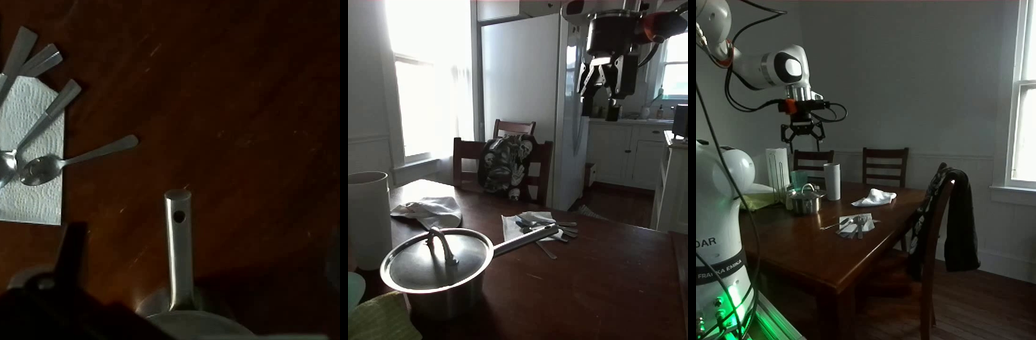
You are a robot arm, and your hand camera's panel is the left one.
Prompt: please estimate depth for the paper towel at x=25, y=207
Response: Depth: 19.9 in.

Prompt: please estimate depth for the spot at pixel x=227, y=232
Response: Depth: 20.7 in.

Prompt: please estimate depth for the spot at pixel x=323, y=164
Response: Depth: 19.9 in.

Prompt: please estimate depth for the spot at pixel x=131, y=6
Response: Depth: 17.3 in.

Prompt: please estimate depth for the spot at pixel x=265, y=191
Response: Depth: 20.1 in.

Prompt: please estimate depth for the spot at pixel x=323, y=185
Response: Depth: 20.2 in.

